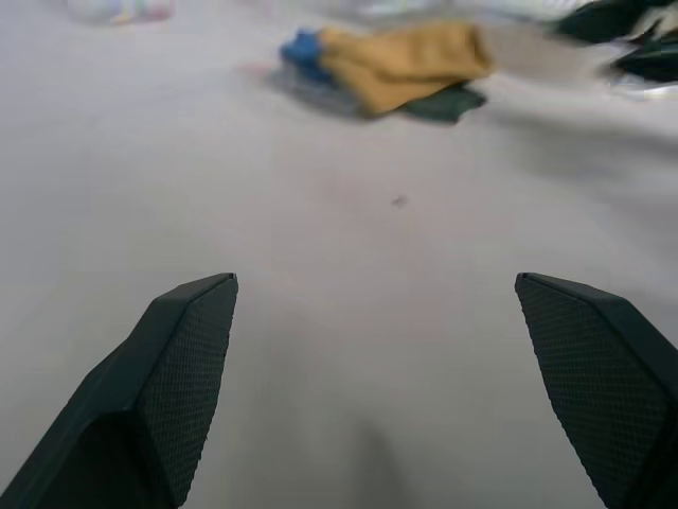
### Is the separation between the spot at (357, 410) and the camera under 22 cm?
yes

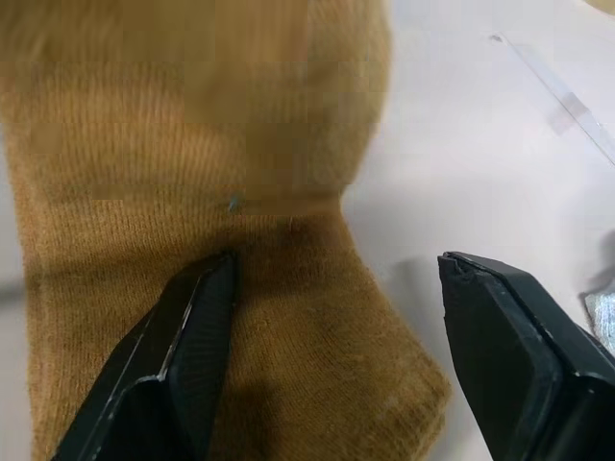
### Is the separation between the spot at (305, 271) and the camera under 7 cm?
no

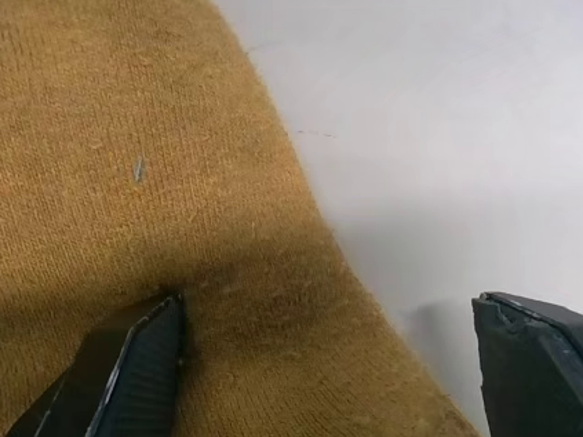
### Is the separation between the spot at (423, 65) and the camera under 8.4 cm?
no

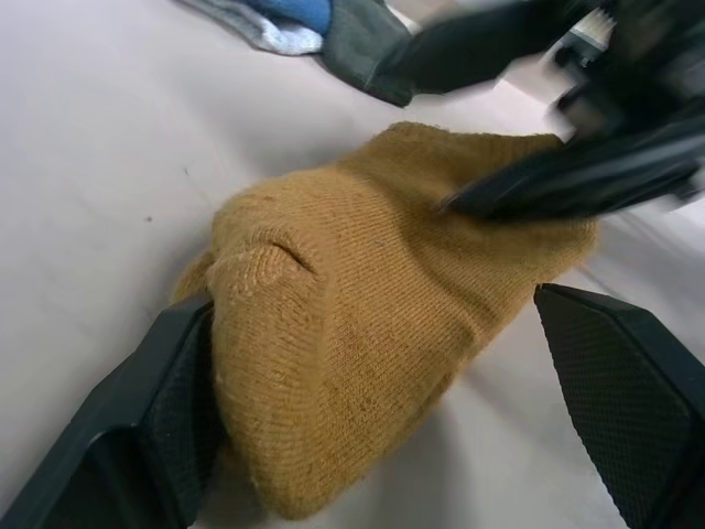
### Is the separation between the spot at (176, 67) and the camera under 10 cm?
no

